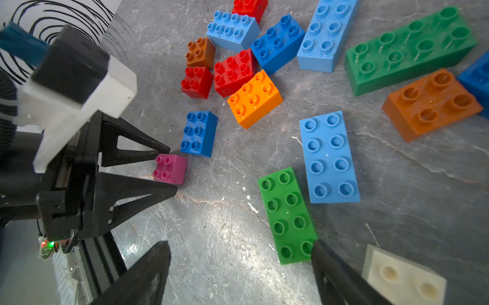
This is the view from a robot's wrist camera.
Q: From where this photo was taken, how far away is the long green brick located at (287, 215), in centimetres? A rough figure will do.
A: 13
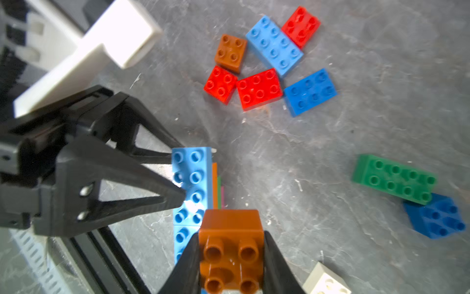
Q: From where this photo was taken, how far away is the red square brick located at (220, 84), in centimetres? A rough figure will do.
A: 20
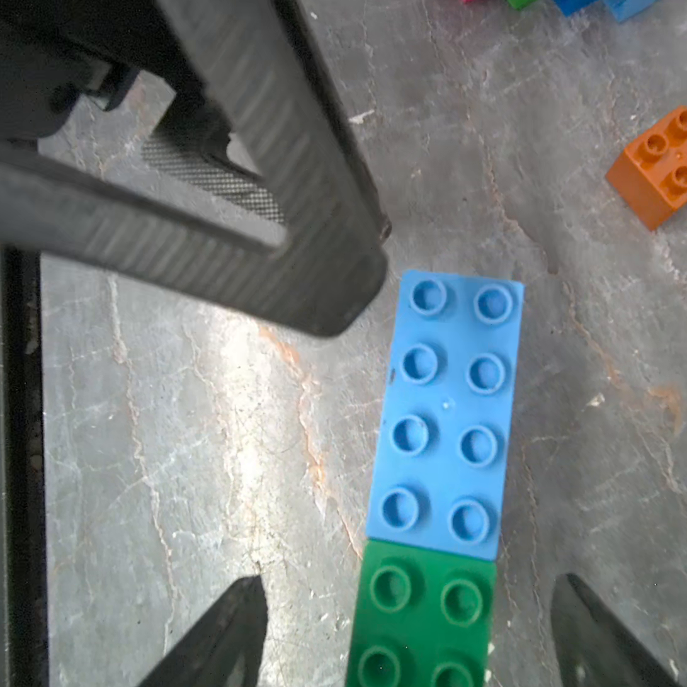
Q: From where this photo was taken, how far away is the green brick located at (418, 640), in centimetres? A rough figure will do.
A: 9
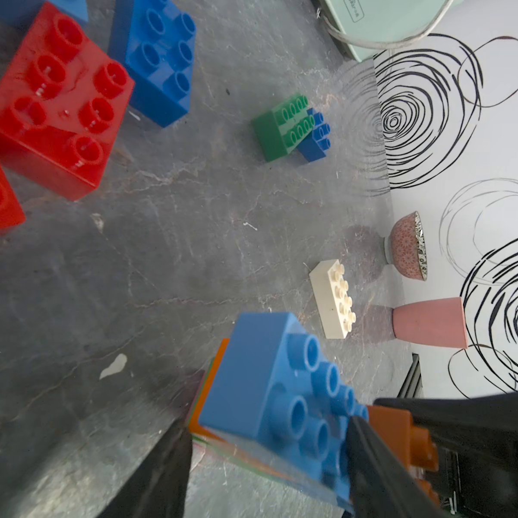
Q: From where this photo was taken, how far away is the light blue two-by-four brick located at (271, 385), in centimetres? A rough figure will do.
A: 7
